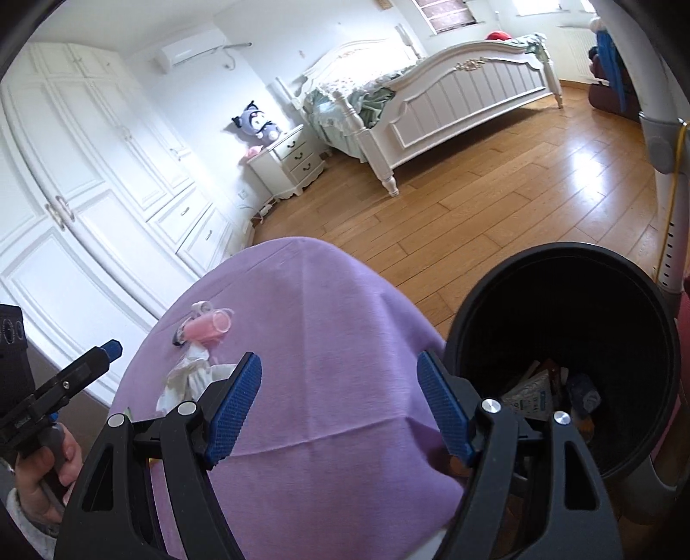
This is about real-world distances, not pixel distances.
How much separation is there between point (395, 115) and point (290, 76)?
2259 millimetres

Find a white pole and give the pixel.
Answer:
(669, 180)

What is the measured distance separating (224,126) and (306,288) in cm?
288.8

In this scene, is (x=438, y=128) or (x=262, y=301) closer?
(x=262, y=301)

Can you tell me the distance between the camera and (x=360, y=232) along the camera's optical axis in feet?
4.56

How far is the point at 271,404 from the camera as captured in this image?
173 millimetres

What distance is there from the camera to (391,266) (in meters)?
1.07

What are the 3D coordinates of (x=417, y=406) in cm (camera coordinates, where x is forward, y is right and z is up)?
(13.3, 4.4, -6.6)

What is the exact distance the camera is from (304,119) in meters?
2.79

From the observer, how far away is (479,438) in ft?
0.20

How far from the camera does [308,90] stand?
101.32 inches

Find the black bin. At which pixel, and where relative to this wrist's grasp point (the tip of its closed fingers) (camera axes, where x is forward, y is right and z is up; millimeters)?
(475, 309), offset (127, 146, 13)

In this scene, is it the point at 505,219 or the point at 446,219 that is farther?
the point at 446,219

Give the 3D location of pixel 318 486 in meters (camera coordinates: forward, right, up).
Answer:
(0.112, -0.011, -0.106)

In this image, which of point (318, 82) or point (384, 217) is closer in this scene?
point (384, 217)

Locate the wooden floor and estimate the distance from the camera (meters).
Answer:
[496,193], 1.011 meters

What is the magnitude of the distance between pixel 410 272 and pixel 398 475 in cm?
93.1

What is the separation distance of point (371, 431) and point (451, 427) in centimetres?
5.9

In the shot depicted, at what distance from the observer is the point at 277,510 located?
0.11m

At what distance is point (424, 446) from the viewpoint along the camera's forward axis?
0.12m
